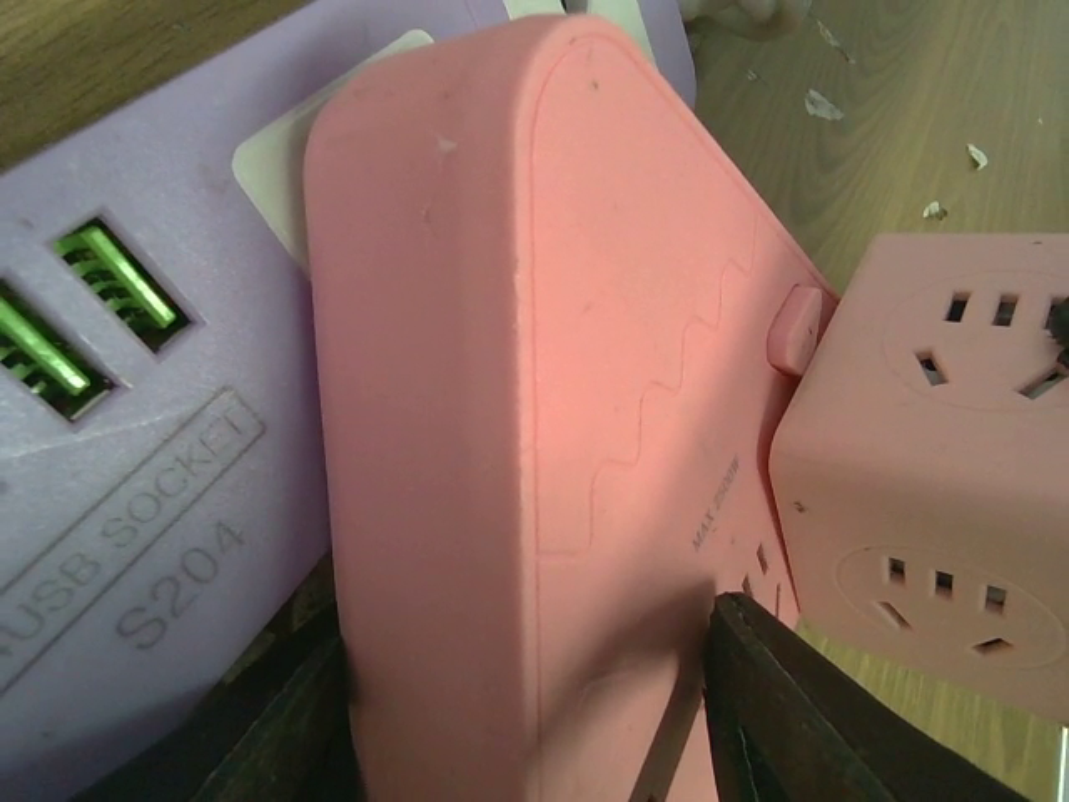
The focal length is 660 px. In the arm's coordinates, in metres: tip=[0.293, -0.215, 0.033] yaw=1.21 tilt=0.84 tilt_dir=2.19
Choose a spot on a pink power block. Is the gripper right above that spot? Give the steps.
Pink power block: at (570, 318)
Going straight down, the gripper lands at: (537, 642)
Gap right in the image ≈ -0.020 m (measured parallel to the ground, though from here the point appears right of the landing spot)
Gap up in the image ≈ 0.034 m
Image right, in the arm's axes = (cos(yaw), sin(yaw)) = (cos(1.21), sin(1.21)) = (0.353, 0.936)
Image up, in the arm's axes = (-sin(yaw), cos(yaw)) = (-0.936, 0.353)
Move = gap right × image right + gap up × image up = -0.020 × (0.353, 0.936) + 0.034 × (-0.936, 0.353) = (-0.039, -0.007) m
Target = tip + move = (0.293, -0.215) + (-0.039, -0.007) = (0.254, -0.222) m
Length of the move = √((-0.039)² + (-0.007)²) = 0.040 m
Lined up (within 0.02 m)? 0.040 ≥ 0.02, so no
